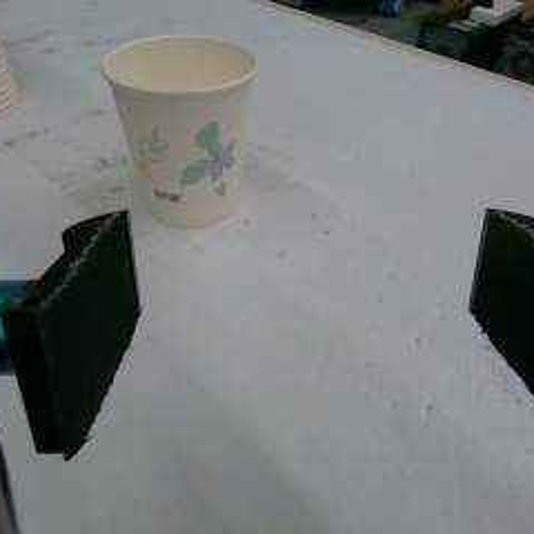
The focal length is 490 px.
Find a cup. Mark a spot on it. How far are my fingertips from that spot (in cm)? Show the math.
Where the fingertips would meet: pixel (304, 294), depth ≈ 11.2 cm
Cup: pixel (179, 76), depth ≈ 26.1 cm
Forward = object depth − fingertip depth = 26.1 − 11.2 = 14.9 cm
Right of the fingertips ≈ -5.6 cm
Down from the fingertips ≈ -10.9 cm
Distance = √(forward² + right² + down²) = √(14.9² + (-5.6)² + (-10.9)²) = 19.3 cm
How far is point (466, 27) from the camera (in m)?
1.46
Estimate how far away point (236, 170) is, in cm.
25.3
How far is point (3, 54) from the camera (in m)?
0.35
